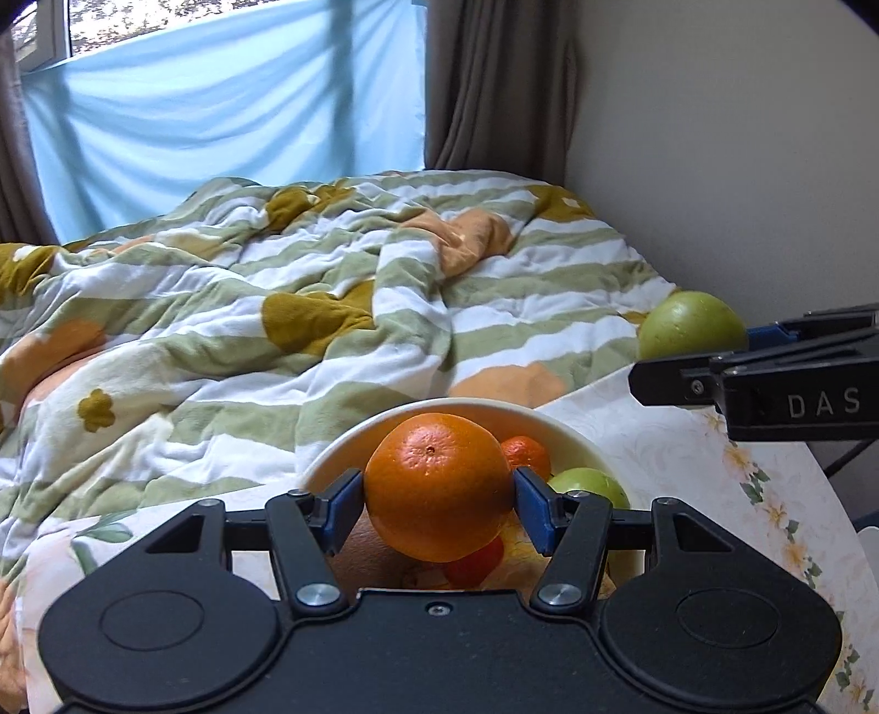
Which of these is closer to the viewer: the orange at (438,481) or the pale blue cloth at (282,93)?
The orange.
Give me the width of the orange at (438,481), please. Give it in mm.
Approximately 50 mm.
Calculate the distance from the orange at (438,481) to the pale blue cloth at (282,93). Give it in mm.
Approximately 1287 mm.
